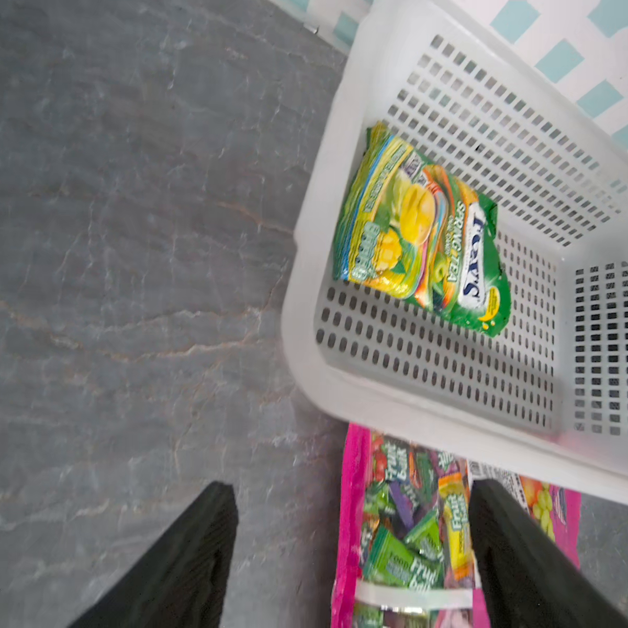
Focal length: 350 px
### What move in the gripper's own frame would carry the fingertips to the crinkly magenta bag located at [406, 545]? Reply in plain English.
The crinkly magenta bag located at [406, 545] is 3.6cm to the right, 13.4cm down and 6.9cm forward.

